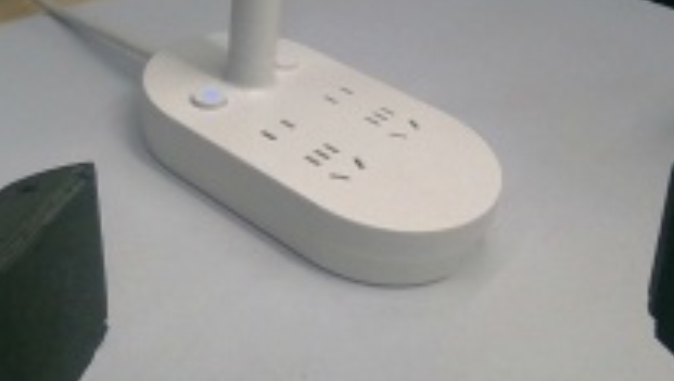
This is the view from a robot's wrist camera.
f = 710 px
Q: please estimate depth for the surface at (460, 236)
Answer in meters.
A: 0.277 m from the camera.
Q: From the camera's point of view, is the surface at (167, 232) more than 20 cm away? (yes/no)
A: yes
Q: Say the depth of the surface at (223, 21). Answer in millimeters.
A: Looks like 450 mm.
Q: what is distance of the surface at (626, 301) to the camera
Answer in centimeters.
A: Roughly 29.9 cm.
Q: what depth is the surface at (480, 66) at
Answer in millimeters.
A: It's roughly 449 mm from the lens.
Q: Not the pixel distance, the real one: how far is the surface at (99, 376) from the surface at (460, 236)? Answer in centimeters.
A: Roughly 14.0 cm.
